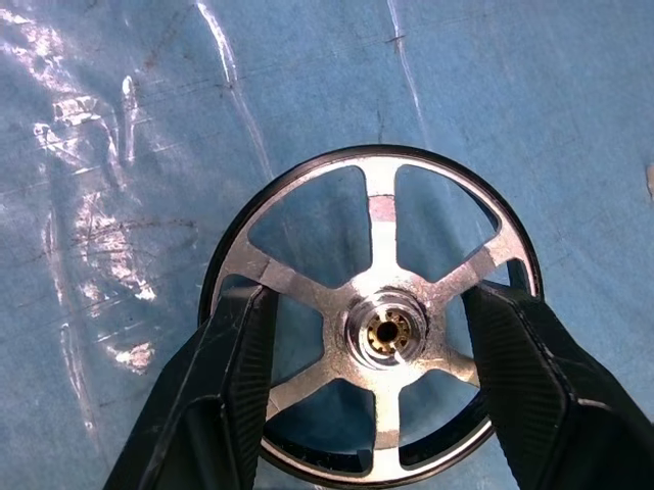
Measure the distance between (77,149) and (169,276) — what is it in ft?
0.130

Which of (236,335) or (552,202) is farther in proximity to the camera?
(552,202)

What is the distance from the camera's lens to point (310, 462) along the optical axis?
3.70 inches

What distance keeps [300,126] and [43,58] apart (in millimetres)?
68

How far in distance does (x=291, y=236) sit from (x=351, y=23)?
74 millimetres

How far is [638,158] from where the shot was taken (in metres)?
0.166

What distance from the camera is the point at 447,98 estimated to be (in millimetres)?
139

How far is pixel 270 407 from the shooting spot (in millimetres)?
94

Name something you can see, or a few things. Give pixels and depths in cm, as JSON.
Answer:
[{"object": "spoked rotor", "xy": [375, 325], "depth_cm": 8.9}]

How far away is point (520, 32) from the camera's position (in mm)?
155

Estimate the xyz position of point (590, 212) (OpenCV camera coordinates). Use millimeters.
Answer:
(102, -13, 152)

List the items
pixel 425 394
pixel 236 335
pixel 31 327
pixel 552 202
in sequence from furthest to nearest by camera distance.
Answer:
pixel 552 202 > pixel 425 394 > pixel 31 327 > pixel 236 335

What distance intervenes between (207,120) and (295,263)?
0.154ft

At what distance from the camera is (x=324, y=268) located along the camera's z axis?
11.5cm

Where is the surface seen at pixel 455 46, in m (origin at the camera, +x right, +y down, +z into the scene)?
(0.048, -0.072, 0.143)

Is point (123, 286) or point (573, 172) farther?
point (573, 172)

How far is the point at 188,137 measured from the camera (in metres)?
0.110

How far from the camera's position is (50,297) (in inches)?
3.75
